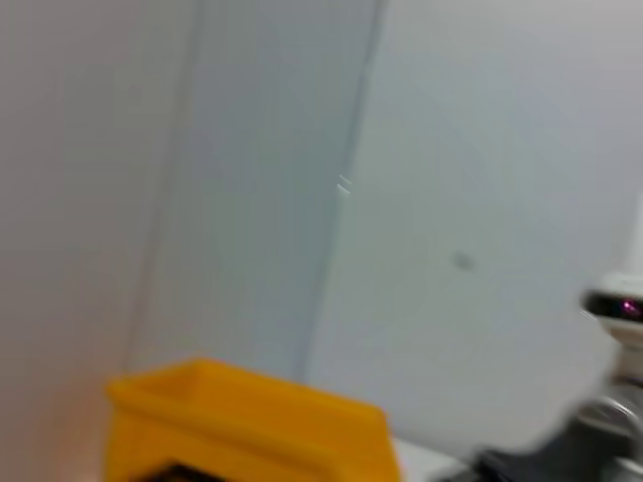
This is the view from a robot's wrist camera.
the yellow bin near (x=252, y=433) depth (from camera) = 41.6cm
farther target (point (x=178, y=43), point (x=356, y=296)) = point (x=356, y=296)
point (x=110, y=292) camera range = 52.6cm
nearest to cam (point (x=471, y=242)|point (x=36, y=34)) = point (x=36, y=34)
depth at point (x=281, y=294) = 82.2cm
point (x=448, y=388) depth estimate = 85.2cm
